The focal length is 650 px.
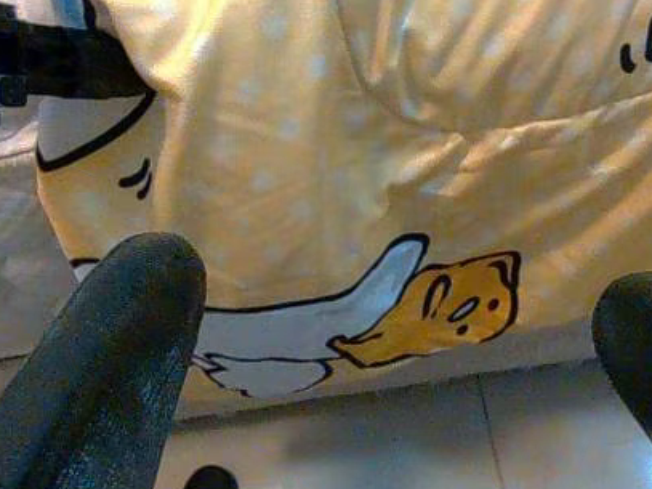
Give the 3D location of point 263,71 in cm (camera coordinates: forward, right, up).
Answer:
(26.2, -2.5, 7.0)

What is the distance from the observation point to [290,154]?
0.283 m

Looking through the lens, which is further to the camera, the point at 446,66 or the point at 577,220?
the point at 577,220

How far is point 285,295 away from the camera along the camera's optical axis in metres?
0.352

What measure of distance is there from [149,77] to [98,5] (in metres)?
0.036

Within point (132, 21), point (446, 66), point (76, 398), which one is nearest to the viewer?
point (76, 398)

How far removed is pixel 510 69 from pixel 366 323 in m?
0.180

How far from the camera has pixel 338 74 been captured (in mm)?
276

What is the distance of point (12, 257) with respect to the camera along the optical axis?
410mm

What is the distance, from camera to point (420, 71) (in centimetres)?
29.4

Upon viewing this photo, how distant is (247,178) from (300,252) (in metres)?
0.053

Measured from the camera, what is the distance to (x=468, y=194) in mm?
354

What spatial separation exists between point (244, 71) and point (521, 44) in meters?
0.126

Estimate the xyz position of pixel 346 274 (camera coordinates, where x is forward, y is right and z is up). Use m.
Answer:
(0.347, 0.011, -0.017)

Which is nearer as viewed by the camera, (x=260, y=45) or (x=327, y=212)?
(x=260, y=45)

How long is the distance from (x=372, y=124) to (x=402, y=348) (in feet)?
0.693

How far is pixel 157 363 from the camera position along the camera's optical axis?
0.082 m

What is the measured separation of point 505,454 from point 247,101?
56.6 centimetres

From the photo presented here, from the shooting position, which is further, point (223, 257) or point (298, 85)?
point (223, 257)

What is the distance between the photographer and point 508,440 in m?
0.703

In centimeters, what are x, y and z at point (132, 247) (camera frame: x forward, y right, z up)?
(9.1, -2.7, 0.0)

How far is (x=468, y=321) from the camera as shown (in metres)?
0.451

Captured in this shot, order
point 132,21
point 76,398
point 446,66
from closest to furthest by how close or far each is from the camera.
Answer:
point 76,398 → point 132,21 → point 446,66
